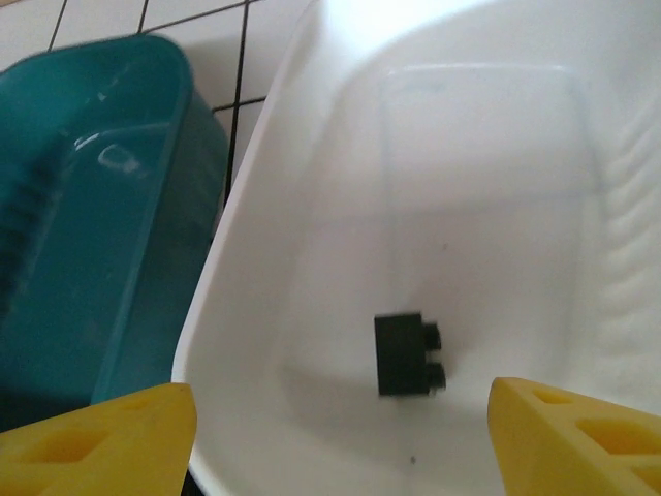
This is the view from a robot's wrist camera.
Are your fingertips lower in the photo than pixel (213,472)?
no
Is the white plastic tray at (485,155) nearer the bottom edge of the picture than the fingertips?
no
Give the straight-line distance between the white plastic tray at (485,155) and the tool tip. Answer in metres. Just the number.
0.164
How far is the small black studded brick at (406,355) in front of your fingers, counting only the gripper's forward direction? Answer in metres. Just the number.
0.054
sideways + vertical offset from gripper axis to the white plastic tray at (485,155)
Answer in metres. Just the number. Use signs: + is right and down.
+0.078, -0.023
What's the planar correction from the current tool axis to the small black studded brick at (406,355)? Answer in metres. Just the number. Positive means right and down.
+0.027, +0.033
